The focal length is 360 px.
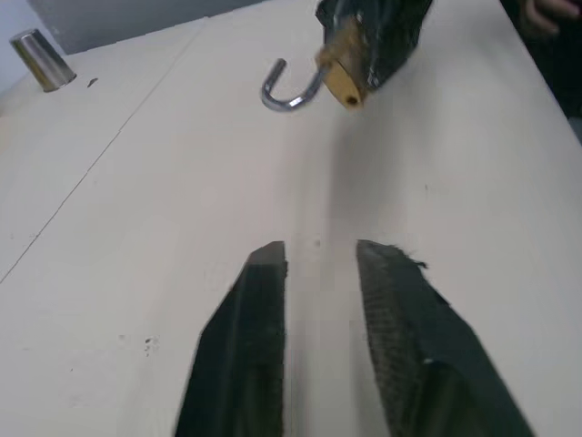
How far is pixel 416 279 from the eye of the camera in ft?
0.247

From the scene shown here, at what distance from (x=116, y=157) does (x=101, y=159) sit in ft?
0.059

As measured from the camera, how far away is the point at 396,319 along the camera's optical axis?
2.80 inches

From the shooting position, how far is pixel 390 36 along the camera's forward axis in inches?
4.54

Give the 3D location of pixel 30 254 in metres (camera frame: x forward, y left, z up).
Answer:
(0.269, 0.198, -0.025)

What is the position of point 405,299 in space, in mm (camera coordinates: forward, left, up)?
(70, -22, -15)

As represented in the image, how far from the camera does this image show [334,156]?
0.239m

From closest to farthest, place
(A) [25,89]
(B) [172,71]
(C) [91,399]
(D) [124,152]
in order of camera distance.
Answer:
(C) [91,399] → (D) [124,152] → (B) [172,71] → (A) [25,89]

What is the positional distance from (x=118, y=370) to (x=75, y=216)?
159 mm

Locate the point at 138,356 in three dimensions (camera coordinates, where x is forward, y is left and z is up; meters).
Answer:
(0.180, 0.077, -0.068)

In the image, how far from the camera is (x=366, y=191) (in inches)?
8.26

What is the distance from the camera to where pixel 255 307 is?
7.1 cm

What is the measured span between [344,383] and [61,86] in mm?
610

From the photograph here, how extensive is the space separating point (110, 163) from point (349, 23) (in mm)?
280

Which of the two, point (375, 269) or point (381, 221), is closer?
point (375, 269)

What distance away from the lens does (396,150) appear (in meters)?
0.226

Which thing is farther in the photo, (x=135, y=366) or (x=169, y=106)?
(x=169, y=106)

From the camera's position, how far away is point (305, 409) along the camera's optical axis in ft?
0.467

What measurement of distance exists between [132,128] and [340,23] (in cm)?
30.2

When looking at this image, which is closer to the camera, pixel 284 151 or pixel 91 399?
pixel 91 399

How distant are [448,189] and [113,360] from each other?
0.647 feet

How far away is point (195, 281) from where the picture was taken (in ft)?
0.662

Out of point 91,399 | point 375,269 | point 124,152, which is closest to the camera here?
point 375,269
